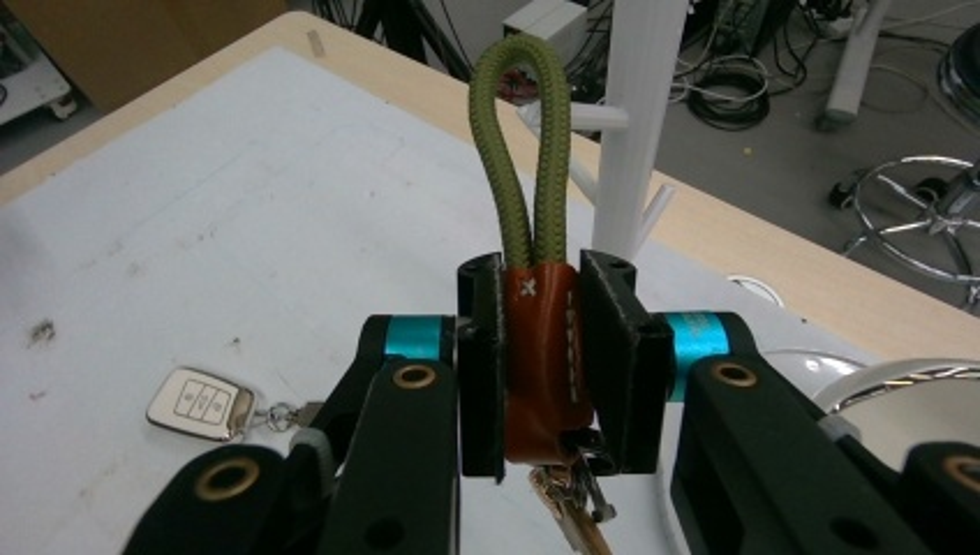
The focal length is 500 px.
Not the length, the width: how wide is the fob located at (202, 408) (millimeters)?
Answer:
It's about 37 mm across.
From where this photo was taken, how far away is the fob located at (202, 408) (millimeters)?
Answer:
306 mm.
